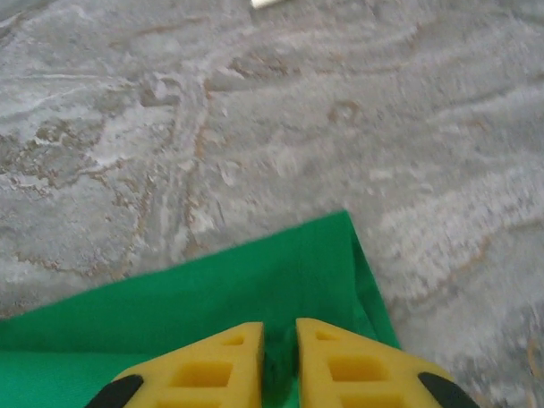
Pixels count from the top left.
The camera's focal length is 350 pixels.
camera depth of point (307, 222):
0.159 m
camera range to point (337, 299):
0.145 m
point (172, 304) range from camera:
0.165 m
